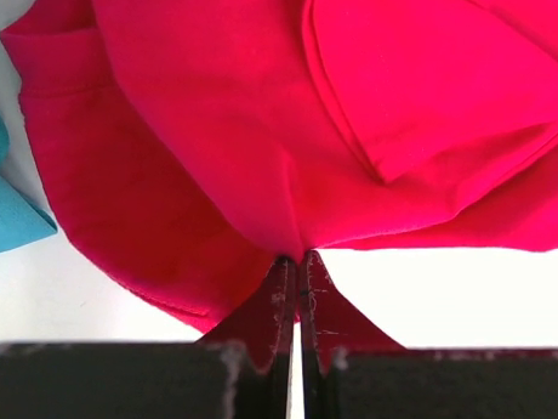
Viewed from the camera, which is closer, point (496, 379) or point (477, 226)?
point (496, 379)

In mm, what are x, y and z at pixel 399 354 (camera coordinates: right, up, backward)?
(9, -10, -34)

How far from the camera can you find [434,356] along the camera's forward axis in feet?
0.110

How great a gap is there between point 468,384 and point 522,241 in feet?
0.623

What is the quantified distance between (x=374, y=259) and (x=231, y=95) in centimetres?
11.6

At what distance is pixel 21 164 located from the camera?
0.588ft

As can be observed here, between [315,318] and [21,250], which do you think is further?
[21,250]

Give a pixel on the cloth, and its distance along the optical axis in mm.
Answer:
[312, 91], 173 mm

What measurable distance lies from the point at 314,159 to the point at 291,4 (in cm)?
5.5

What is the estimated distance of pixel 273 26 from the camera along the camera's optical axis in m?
0.159

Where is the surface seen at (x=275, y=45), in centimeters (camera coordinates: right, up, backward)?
(-0.1, 5.6, -16.2)

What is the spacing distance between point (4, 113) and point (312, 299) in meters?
0.133

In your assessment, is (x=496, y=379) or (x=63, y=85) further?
(x=63, y=85)

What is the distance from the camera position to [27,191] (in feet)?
0.606

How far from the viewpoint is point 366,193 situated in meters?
0.184

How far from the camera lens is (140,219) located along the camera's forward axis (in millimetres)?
179

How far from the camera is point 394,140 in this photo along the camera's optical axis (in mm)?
182

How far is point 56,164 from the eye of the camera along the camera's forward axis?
171 millimetres
